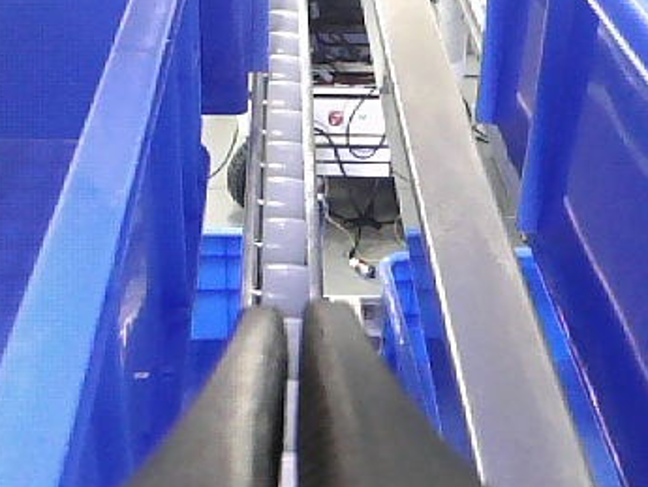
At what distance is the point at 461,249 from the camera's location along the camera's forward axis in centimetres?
37.8

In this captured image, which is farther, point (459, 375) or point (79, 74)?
point (79, 74)

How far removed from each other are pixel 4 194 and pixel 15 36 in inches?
3.12

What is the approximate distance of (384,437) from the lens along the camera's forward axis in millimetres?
87

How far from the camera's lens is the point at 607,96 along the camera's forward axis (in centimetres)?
32.4

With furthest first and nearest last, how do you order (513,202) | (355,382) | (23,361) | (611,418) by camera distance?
1. (513,202)
2. (611,418)
3. (23,361)
4. (355,382)

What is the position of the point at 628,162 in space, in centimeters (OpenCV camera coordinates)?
(10.2, -2.7, 31.3)

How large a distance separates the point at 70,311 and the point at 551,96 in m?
0.258

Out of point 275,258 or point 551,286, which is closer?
point 551,286

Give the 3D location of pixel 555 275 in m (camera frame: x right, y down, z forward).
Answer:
(0.098, 0.013, 0.402)

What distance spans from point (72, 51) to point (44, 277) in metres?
0.305

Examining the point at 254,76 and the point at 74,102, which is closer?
the point at 74,102

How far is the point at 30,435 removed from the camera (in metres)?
0.149

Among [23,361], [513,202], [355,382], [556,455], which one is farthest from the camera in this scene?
[513,202]

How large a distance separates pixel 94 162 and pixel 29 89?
0.281 meters

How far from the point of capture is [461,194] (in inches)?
16.18

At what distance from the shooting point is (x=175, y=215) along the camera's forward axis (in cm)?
32.4

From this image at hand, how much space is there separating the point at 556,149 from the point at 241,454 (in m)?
0.325

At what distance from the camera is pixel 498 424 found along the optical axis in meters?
0.299

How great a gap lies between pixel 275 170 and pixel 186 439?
0.441 metres

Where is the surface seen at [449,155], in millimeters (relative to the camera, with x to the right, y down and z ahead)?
(60, -42, 438)

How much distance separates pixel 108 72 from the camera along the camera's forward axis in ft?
0.820

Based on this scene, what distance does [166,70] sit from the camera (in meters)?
0.271
